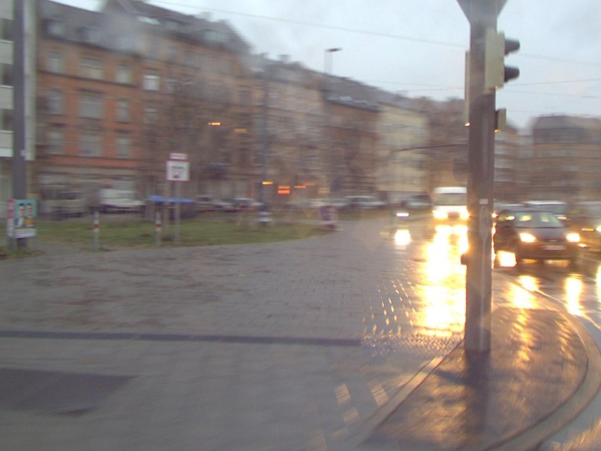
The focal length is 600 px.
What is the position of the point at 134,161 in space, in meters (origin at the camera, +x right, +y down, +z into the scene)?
(-17.13, -6.32, 61.66)

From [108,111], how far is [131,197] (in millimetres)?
9161

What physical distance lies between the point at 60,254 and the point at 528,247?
11.8m

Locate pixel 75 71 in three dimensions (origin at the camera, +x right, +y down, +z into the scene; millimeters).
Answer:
(-21494, -14154, 56578)

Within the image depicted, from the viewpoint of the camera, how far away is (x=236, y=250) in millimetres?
15745

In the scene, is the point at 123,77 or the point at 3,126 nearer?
the point at 3,126

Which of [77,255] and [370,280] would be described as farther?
[77,255]

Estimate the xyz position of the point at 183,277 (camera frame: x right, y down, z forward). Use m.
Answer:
(-2.10, 0.89, 10.69)

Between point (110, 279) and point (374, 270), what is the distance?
520cm

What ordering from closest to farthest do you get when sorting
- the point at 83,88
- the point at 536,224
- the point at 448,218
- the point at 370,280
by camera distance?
1. the point at 370,280
2. the point at 536,224
3. the point at 448,218
4. the point at 83,88

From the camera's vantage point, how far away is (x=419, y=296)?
9.31 metres

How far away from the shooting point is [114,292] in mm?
8991

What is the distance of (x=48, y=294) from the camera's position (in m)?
8.73

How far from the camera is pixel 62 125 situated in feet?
183

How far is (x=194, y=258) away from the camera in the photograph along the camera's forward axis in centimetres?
1353

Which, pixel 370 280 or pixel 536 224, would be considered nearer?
pixel 370 280

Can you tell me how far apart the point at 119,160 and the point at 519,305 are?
5619cm

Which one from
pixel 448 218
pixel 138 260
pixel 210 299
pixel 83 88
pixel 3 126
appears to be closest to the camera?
pixel 210 299

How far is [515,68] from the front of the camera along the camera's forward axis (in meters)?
5.95

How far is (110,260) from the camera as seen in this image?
12979mm

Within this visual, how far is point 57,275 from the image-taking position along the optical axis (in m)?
10.7

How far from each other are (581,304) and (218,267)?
658 cm

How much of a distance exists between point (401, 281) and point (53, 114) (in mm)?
51985
